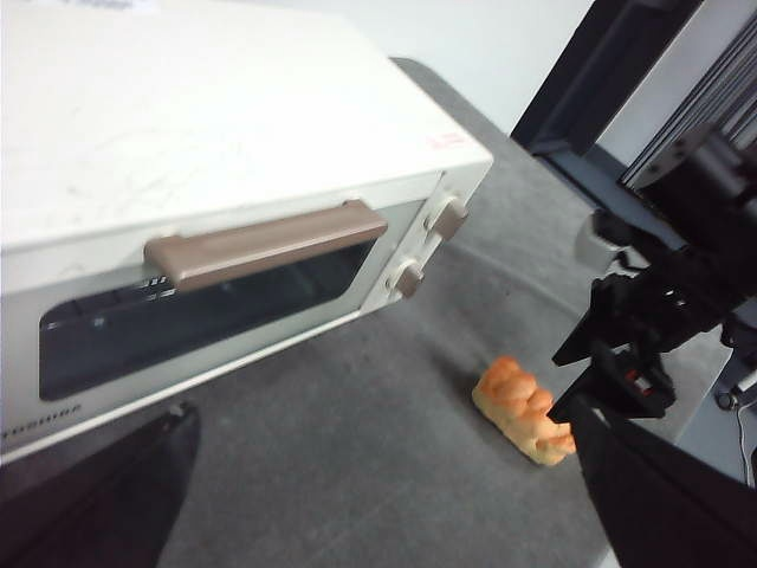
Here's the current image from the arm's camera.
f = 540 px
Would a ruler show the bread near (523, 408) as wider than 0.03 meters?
Yes.
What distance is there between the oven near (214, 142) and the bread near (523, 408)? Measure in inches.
13.6 inches.
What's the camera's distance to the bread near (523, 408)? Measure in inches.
19.0 inches.
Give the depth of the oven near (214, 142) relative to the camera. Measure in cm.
28.2 centimeters.
